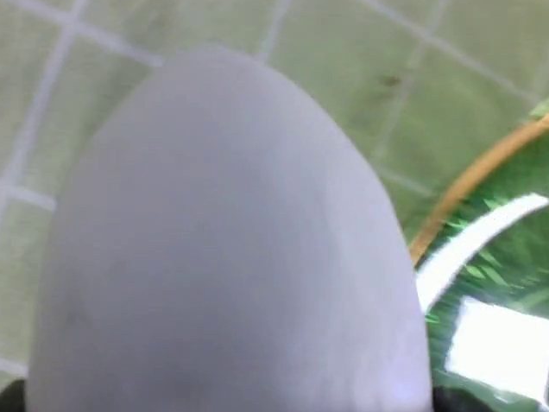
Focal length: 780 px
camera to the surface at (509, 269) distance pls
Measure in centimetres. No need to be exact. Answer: 25cm.
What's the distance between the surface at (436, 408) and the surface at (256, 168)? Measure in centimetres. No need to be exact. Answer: 4cm.
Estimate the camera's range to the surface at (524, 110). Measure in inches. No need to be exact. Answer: 10in.
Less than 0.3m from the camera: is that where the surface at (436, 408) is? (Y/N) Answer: Y.
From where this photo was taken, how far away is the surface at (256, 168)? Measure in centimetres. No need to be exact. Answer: 9cm.
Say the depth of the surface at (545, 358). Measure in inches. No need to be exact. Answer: 11in.
